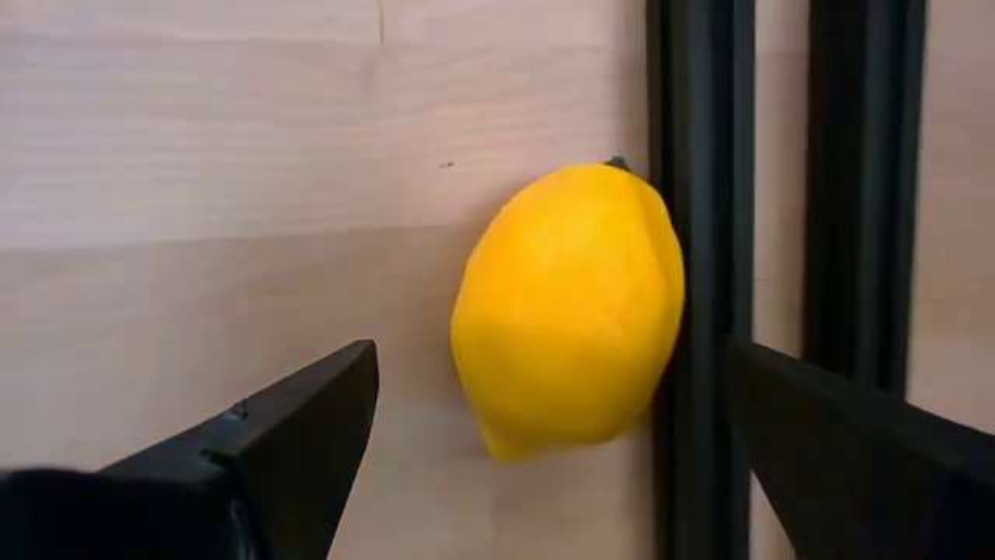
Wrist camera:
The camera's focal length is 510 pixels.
### To slide the black frame rail located at (694,185) to the nearest side edge of the photo, which way should it move, left or right?
Right.

### To drop the black frame rail located at (694,185) out of the shot soonest, which way should the camera pan, left or right?
Left.

